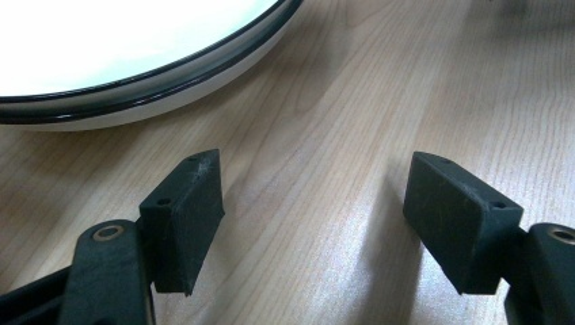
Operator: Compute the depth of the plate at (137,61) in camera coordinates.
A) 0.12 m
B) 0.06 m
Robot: A) 0.12 m
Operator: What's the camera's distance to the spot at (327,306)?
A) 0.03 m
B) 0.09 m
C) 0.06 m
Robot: B) 0.09 m
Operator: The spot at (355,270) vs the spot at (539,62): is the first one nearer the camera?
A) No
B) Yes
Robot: B) Yes
